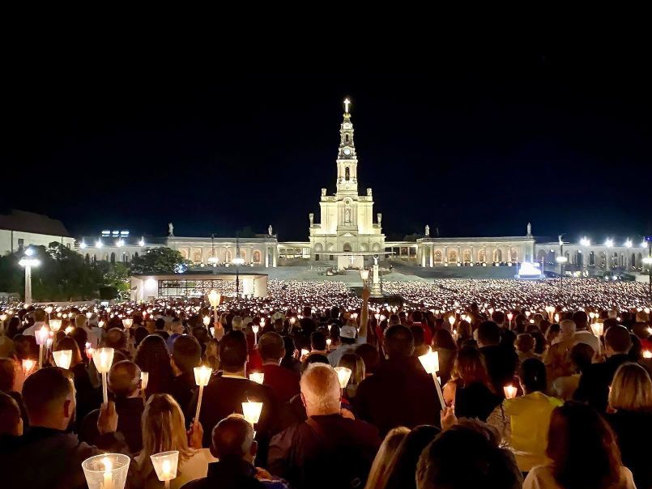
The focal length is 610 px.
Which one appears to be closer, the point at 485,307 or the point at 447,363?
the point at 447,363

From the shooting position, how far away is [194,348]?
20.4ft

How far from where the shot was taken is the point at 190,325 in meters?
13.6

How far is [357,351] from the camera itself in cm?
767

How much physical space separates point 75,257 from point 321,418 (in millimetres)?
51455

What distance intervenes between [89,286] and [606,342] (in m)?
46.9

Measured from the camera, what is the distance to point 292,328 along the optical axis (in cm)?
1245

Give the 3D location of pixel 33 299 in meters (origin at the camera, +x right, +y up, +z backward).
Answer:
(-21.40, -4.07, -45.79)

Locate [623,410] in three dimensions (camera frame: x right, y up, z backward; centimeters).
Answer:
(210, -117, -426)

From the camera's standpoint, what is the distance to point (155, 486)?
12.7 feet

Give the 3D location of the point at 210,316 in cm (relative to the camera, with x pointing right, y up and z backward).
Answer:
(-304, -189, -1626)

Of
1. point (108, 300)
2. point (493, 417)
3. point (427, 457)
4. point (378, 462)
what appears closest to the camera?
point (427, 457)

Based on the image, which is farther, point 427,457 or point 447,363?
point 447,363

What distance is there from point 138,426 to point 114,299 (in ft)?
137

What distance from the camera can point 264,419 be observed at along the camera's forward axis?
5.22 m

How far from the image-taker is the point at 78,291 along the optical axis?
157 feet

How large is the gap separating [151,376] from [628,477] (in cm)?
485

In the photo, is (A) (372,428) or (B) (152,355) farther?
(B) (152,355)

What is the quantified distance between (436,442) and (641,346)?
7420mm

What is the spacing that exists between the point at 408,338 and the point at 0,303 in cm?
2755

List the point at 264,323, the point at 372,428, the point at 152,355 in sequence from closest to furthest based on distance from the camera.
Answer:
the point at 372,428
the point at 152,355
the point at 264,323

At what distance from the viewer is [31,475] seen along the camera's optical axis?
11.2 ft

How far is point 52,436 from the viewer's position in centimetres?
358
